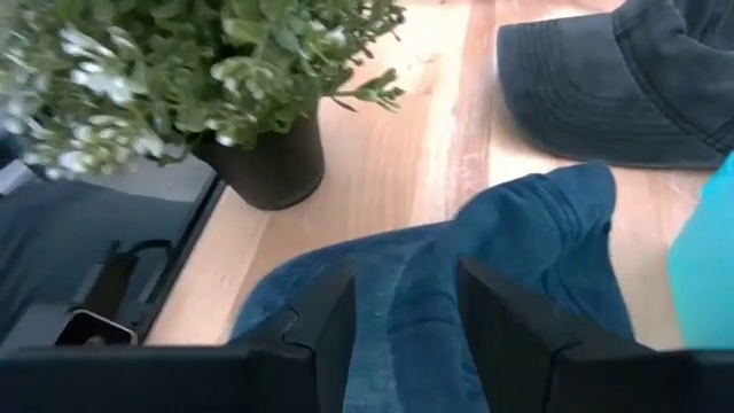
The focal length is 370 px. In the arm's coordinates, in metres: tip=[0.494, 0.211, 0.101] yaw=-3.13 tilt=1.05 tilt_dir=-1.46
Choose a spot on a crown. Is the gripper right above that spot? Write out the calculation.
Crown: at (685, 71)
Where the gripper would land: (415, 322)
Error right in the picture ≈ 0.165 m
Error up in the picture ≈ 0.140 m
Picture right, in the arm's axes = (cos(yaw), sin(yaw)) = (cos(-3.13), sin(-3.13)) = (-1.000, -0.012)
Picture up, in the arm's axes = (-sin(yaw), cos(yaw)) = (0.012, -1.000)
Move = error right × picture right + error up × picture up = 0.165 × (-1.000, -0.012) + 0.140 × (0.012, -1.000) = (-0.163, -0.142) m
Goal = tip + move = (0.494, 0.211) + (-0.163, -0.142) = (0.331, 0.069) m
Distance to move = √((-0.163)² + (-0.142)²) = 0.216 m
Lined up (within 0.02 m)? 0.216 ≥ 0.02, so no
